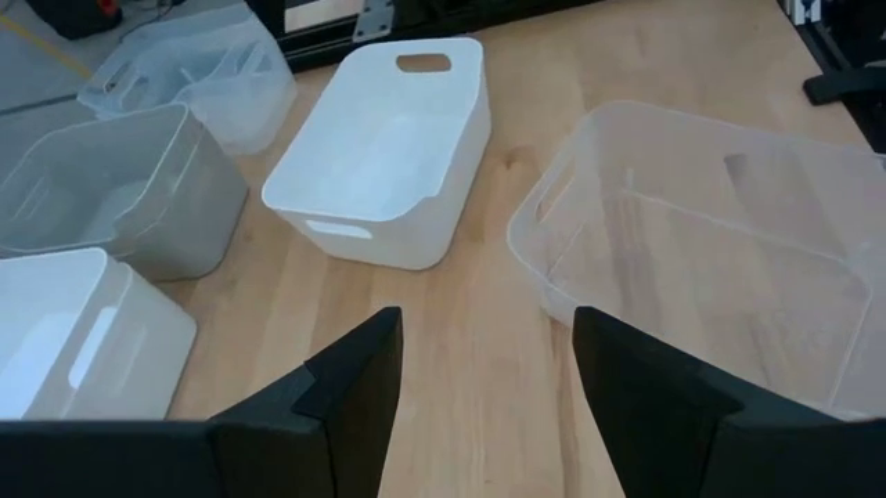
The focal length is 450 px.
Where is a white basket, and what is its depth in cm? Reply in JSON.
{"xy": [367, 186], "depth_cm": 43.4}
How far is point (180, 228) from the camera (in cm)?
39.0
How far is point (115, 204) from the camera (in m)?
0.51
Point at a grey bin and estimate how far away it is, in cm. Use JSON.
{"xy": [128, 184], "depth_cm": 51.0}
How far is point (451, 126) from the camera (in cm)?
44.6
